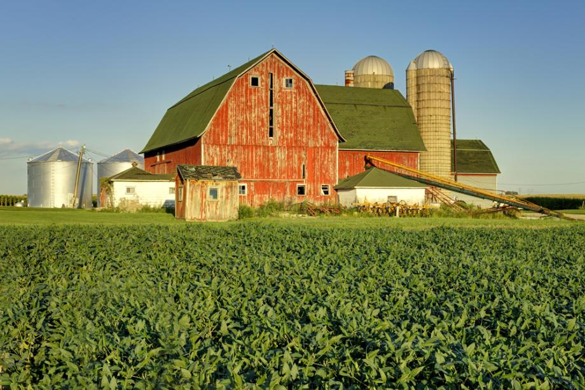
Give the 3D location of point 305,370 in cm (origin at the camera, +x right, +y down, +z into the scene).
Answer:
(11, 142, 505)

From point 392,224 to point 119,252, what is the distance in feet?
54.0

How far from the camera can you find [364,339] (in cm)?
602

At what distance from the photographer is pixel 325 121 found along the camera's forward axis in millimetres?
41531

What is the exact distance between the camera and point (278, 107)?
132 feet

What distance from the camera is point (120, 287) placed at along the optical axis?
29.2ft

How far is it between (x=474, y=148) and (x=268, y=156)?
79.8ft

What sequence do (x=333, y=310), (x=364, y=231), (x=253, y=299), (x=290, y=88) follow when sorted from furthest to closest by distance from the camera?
(x=290, y=88)
(x=364, y=231)
(x=253, y=299)
(x=333, y=310)

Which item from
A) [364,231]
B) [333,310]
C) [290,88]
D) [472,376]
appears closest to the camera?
[472,376]

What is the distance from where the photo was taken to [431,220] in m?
32.9

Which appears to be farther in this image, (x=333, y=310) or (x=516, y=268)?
(x=516, y=268)

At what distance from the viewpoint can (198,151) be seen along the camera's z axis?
128 ft

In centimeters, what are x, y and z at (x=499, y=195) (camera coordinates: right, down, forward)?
(1294, 4, 3909)

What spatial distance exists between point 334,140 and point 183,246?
2840 cm

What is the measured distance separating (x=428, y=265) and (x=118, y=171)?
184 feet

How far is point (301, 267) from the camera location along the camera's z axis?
10383 mm

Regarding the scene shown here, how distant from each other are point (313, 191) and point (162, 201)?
1014cm

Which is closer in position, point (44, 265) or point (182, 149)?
point (44, 265)

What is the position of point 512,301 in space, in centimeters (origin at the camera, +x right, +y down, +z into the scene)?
(268, 130, 763)

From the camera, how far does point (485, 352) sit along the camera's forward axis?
5.21 meters

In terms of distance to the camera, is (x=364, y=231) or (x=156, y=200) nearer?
(x=364, y=231)

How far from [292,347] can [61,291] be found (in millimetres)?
3946

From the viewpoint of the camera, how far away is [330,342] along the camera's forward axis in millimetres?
5633
